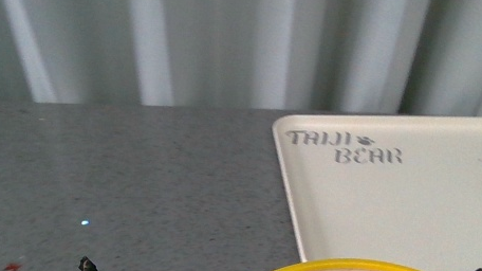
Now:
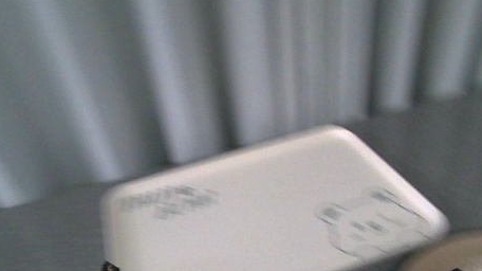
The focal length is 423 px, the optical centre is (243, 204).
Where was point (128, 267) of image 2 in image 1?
[303, 202]
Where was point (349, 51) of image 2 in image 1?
out of view
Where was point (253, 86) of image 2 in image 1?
[473, 43]
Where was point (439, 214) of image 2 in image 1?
out of view
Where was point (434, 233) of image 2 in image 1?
out of view
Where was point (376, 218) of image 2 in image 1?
out of view
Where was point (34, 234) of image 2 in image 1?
[185, 140]
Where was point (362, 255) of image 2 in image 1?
out of view
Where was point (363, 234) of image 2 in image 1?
out of view
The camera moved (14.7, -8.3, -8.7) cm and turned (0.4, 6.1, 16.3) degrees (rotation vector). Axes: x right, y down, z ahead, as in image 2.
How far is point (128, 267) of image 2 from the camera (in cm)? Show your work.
Same point in image 1: (303, 202)
Lens distortion: small
Without the rotation = (303, 202) rotated by (-0.4, -6.1, -16.3) degrees = (256, 195)
Shift in x = 256 − 128 = 128 px
Pixels from centre = 256 − 243 = 13 px
Depth = (focal length × move right − pixels from centre × move ahead) / shift = (423 × 14.7 − 13 × (-8.7)) / 128 = (6218.1 − (-113.1)) / 128 = 6331.2 / 128 = 49.5 cm
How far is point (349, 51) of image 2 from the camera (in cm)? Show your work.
Same point in image 1: out of view, so can't triangulate
Depth ≈ 62.7 cm
